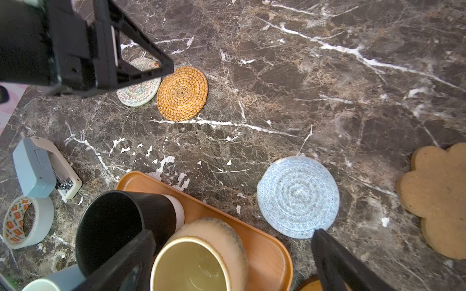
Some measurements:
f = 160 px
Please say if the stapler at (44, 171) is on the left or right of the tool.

Left

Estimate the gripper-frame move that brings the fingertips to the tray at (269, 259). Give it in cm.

Right: 5.4 cm, down: 14.4 cm, forward: 7.3 cm

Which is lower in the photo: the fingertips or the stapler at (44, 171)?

The fingertips

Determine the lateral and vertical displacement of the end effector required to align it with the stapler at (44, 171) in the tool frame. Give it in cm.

Left: 33.0 cm, down: 8.1 cm

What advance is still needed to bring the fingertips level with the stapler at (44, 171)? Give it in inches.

7.2 in

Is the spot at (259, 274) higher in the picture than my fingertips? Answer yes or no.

No

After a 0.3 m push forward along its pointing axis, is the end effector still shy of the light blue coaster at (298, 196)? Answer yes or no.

No

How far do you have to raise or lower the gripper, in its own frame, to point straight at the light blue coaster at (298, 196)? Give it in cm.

Down: 7.5 cm

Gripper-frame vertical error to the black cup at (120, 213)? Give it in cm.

Down: 9.0 cm

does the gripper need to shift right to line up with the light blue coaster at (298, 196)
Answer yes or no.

Yes

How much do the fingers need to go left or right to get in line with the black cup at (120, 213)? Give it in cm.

Left: 14.9 cm

